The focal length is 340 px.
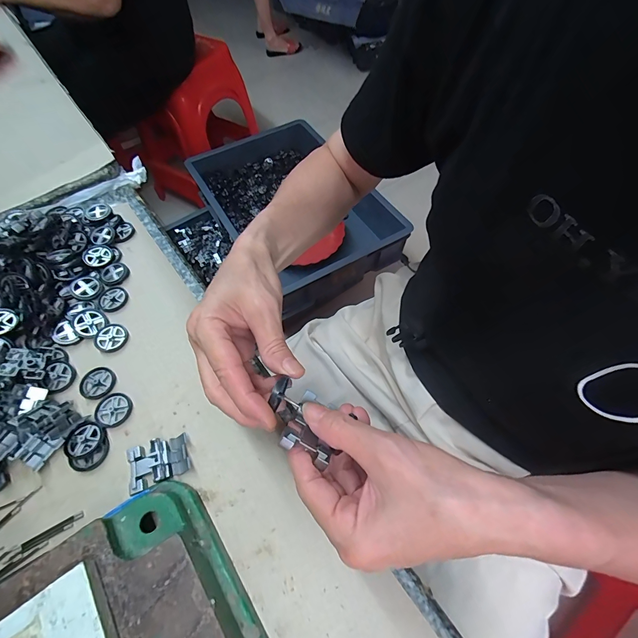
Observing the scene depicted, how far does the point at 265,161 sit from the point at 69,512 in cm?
108.6

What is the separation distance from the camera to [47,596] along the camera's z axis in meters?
0.176

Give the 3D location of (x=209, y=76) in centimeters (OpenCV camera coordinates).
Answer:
(-34.0, -75.1, 105.9)

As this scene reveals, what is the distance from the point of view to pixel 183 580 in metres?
0.187

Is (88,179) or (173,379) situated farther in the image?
(88,179)

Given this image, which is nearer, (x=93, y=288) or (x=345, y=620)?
(x=345, y=620)

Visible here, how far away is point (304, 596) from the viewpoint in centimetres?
21.4

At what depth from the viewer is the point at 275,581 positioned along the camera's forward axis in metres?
0.218

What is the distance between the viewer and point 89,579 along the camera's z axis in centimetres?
18.0

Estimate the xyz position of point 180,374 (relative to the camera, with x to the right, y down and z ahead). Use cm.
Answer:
(-12.0, 4.8, 29.6)

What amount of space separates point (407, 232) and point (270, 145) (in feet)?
1.839

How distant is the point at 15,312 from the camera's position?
1.006 ft

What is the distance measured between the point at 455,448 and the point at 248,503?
0.229 meters

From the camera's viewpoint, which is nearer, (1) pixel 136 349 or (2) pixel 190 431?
(2) pixel 190 431

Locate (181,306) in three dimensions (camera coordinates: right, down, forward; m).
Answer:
(-0.134, -0.012, 0.333)

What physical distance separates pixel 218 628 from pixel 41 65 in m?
0.811

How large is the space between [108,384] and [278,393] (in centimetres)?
17.2

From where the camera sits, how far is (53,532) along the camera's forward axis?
236mm

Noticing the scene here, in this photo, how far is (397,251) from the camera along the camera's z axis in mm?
926

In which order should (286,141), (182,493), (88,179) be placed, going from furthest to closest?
(286,141) > (88,179) > (182,493)

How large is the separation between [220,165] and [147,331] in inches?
35.01

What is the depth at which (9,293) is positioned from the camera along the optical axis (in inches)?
12.18

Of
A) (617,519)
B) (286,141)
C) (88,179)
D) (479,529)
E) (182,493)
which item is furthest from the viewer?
(286,141)
